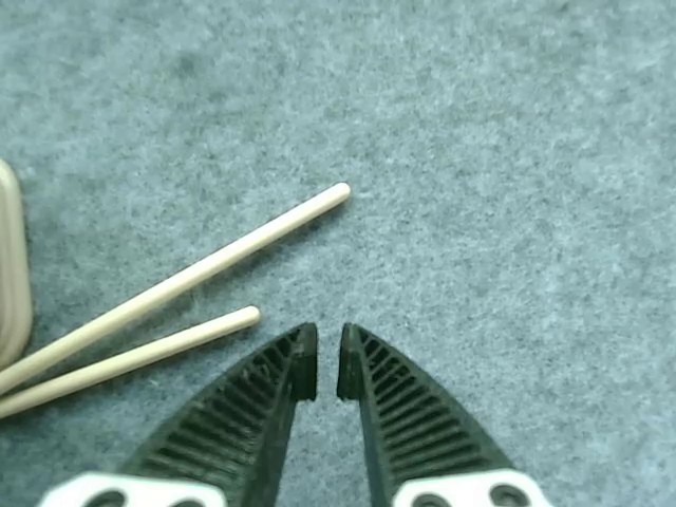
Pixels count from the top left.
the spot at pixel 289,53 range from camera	0.234 meters
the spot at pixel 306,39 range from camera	0.235 meters
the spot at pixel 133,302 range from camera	0.196 meters
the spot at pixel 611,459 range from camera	0.212 meters
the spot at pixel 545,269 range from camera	0.224 meters
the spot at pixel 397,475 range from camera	0.081 meters
